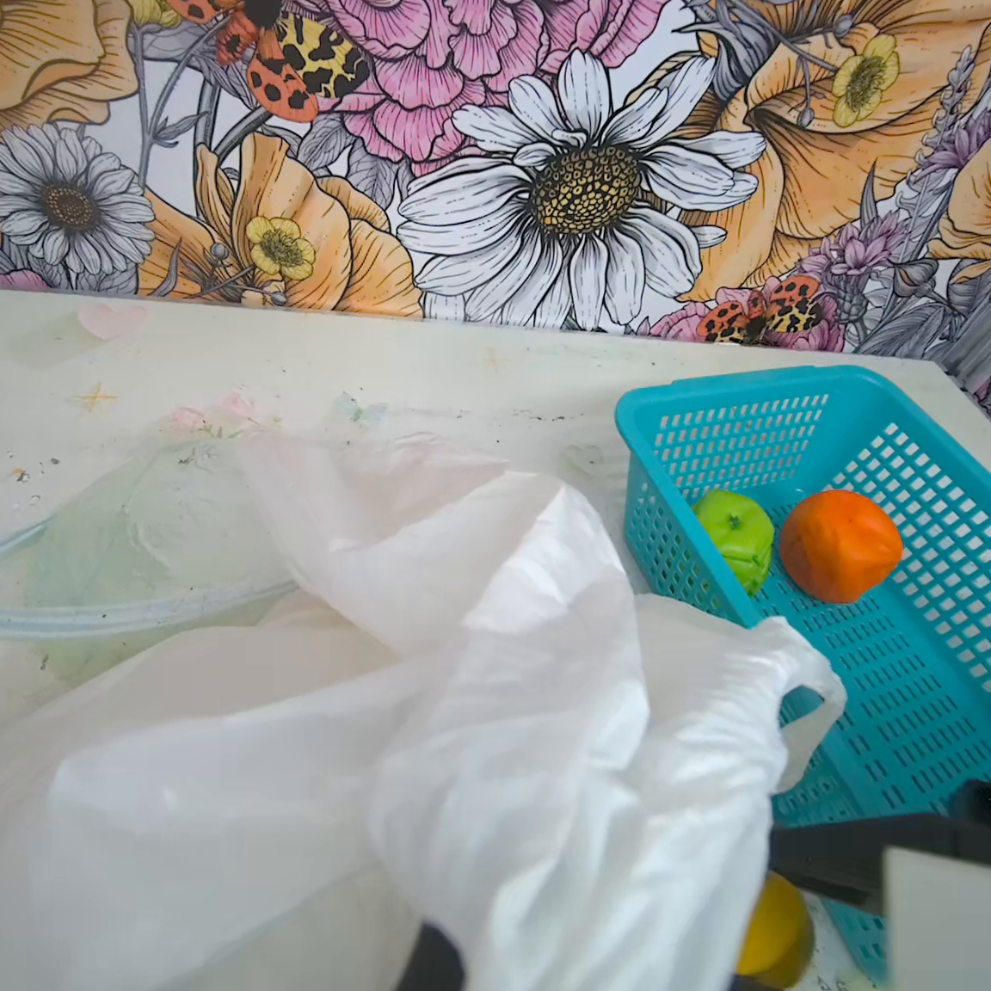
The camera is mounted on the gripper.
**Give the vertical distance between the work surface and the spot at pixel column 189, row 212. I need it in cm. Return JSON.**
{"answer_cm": 6.6}

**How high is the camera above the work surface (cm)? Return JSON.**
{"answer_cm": 34.4}

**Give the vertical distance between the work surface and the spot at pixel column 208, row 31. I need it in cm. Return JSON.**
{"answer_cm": 19.9}

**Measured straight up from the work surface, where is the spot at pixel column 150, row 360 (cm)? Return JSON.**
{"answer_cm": 0.0}

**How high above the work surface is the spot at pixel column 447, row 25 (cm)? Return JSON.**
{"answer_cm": 22.9}

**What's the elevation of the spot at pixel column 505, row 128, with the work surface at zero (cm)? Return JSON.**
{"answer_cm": 16.8}

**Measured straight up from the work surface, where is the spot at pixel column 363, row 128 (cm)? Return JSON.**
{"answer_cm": 15.2}

